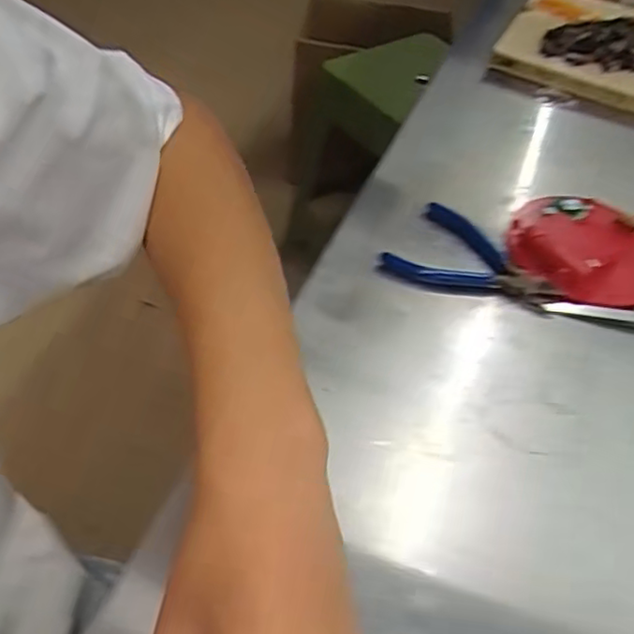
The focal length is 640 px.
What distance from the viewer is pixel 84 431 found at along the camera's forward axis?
92.7 centimetres

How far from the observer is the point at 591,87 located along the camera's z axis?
63.4cm

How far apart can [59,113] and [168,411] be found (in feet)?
2.352

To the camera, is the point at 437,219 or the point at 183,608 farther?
the point at 437,219

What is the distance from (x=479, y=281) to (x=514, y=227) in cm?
7.0

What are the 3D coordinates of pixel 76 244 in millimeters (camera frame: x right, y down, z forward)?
(-113, -33, 306)

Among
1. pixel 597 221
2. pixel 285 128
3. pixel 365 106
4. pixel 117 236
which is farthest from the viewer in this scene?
pixel 285 128

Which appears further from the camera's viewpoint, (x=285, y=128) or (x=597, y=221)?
(x=285, y=128)

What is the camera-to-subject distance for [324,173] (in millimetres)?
1338

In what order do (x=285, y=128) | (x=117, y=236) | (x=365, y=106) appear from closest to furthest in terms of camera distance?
(x=117, y=236)
(x=365, y=106)
(x=285, y=128)

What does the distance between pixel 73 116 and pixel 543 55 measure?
533 millimetres

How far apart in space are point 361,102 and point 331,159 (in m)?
0.188

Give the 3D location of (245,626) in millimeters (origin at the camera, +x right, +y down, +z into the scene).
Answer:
(-24, 106, 213)

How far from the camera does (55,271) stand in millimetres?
309

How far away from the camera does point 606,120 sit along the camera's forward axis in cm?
61.9

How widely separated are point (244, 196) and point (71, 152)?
0.088 meters

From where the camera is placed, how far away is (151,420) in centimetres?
93.7

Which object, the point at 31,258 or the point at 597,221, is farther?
the point at 597,221

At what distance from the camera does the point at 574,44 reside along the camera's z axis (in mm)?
650

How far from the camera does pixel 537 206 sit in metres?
0.511

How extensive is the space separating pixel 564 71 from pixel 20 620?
65.9 centimetres

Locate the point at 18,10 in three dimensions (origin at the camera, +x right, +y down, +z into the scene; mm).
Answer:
(-119, -122, 268)

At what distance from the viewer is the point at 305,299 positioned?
0.444 m
